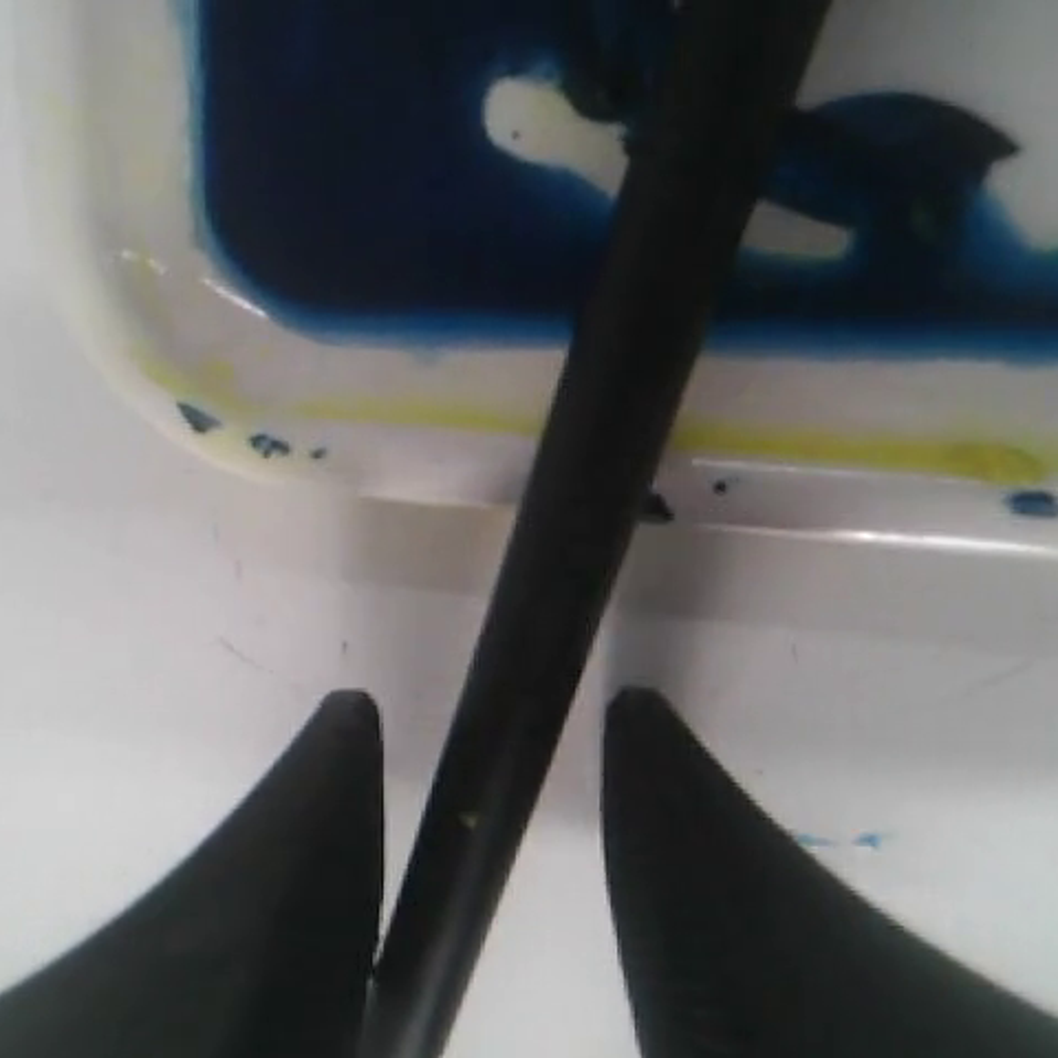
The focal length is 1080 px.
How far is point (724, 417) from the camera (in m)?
0.110
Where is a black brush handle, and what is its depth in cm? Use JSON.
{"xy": [704, 153], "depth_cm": 10.2}
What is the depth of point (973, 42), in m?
0.102
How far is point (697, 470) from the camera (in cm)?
10.9
